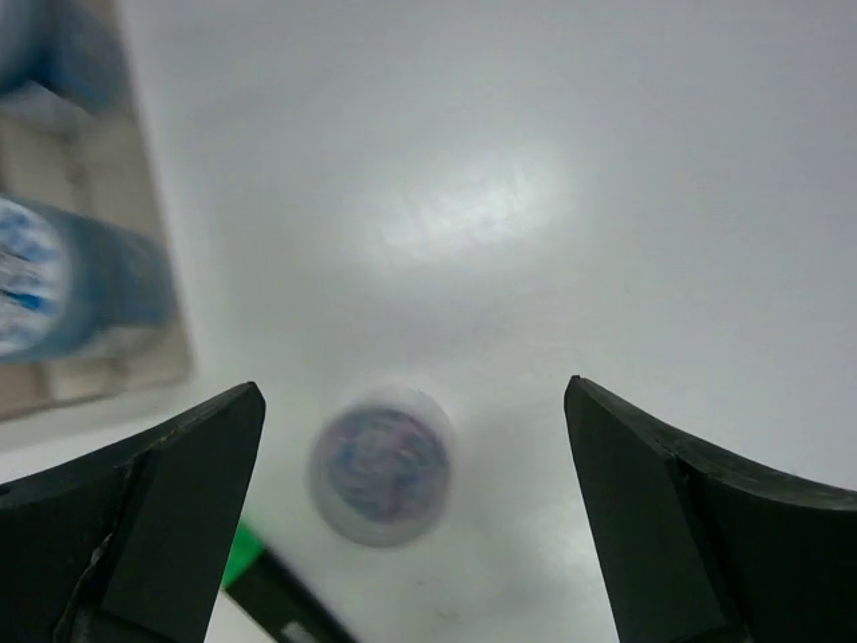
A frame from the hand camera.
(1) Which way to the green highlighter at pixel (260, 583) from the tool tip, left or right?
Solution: Left.
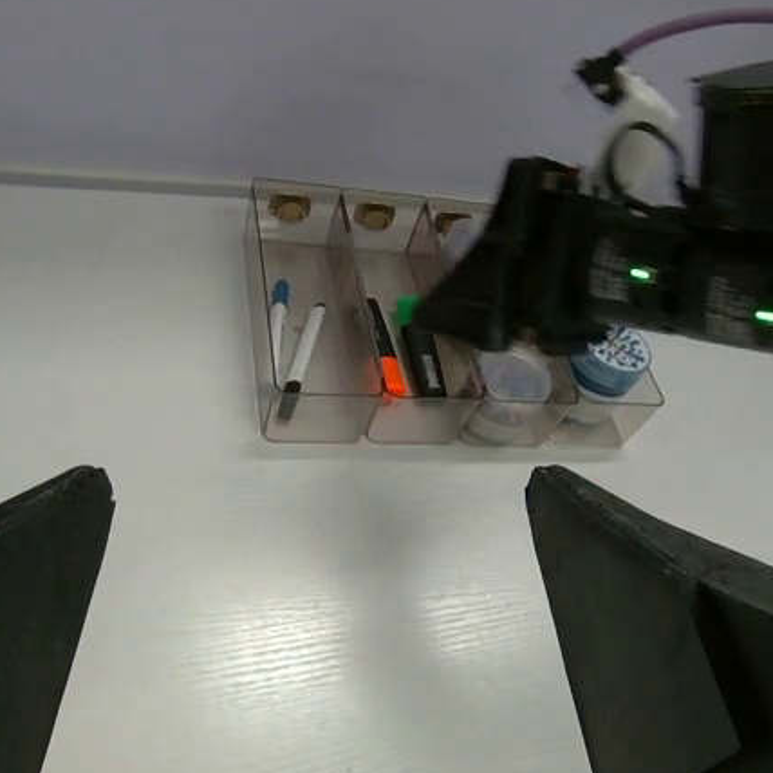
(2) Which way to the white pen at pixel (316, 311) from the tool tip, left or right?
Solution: Left.
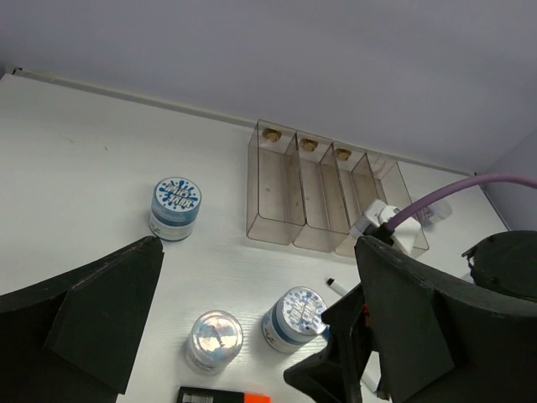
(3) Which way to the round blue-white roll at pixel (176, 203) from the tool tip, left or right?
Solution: Left.
